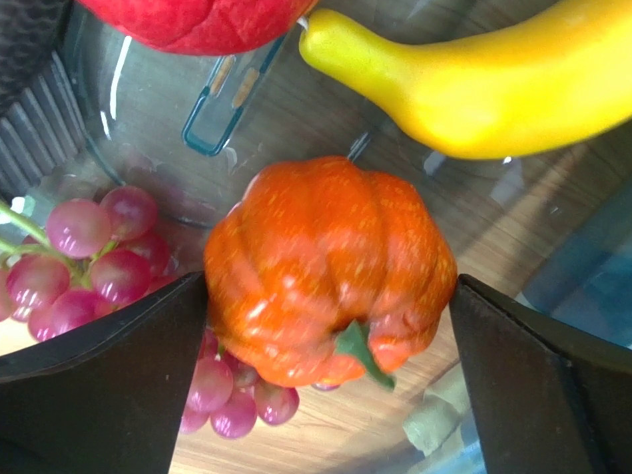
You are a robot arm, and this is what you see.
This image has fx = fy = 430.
- Would you say the wrinkled red apple located at x=204, y=25 is left or right of the gripper?
- Left
- Is the orange pumpkin located at x=331, y=266 at a distance of less than 80 millimetres from the tips of the gripper fingers?
- Yep
